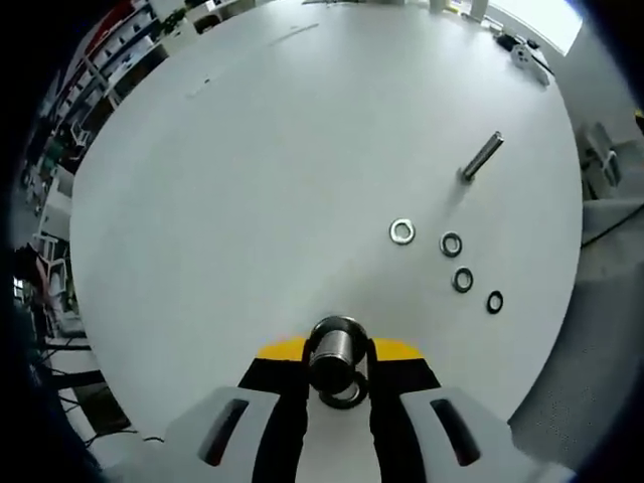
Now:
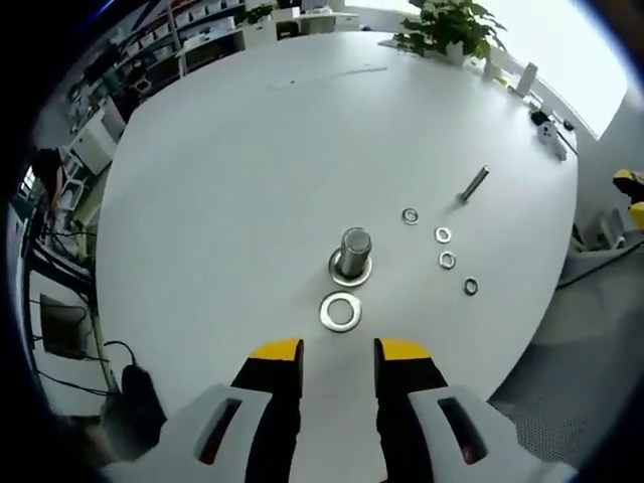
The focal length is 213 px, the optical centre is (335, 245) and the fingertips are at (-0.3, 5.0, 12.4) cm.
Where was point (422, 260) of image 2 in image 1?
[430, 290]
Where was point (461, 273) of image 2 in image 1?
[481, 289]
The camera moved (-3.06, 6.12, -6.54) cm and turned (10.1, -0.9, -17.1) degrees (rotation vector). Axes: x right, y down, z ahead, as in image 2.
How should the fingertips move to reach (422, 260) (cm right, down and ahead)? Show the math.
Same point in image 1: (430, 290)
Lens distortion: small
Corrected for the turn = (430, 290) rotated by (-10.1, 0.9, 17.1) degrees = (416, 360)
Disparity in y = 360 - 260 = 100 px
Pixels from centre = 360 - 245 = 115 px
Depth = (focal length × move down - pixels from centre × move ahead) / disparity = (213 × 6.12 - 115 × (-6.54)) / 100 = (1303.56 - (-752.1)) / 100 = 2055.66 / 100 = 20.6 cm
Right of the camera ≈ 8.8 cm
Down from the camera ≈ 1.5 cm
Offset = (right, down, depth) - fingertips = (8.8, 1.5, 20.6) - (-0.3, 5.0, 12.4) = (9.1, -3.5, 8.2) cm
Between the fingers? no
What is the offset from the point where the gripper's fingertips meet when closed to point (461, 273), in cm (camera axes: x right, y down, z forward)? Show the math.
Same point in image 1: (481, 289)
Lens distortion: too large to triangulate
Estimated depth ≈ 19.1 cm
Right of the camera ≈ 12.9 cm
Down from the camera ≈ 2.9 cm
Offset = (right, down, depth) - fingertips = (12.9, 2.9, 19.1) - (-0.3, 5.0, 12.4) = (13.2, -2.1, 6.7) cm
Between the fingers? no
